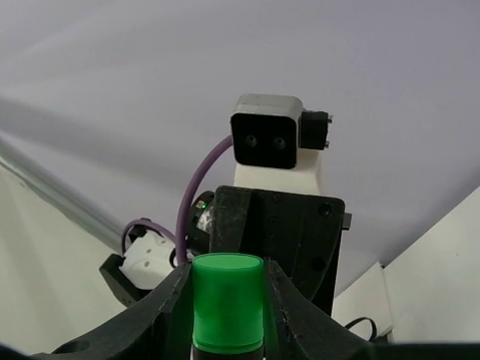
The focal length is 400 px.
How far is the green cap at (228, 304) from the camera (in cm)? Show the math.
Actual size: about 3.5 cm
Endpoints: (228, 254), (228, 353)
Size in the image = 353 - 254 = 99 px
Distance = focal length * actual size / size in the image = 400 * 3.5 / 99 = 14.1 cm
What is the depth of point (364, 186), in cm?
67.7
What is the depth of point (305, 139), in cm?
25.0
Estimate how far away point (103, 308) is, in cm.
89.6
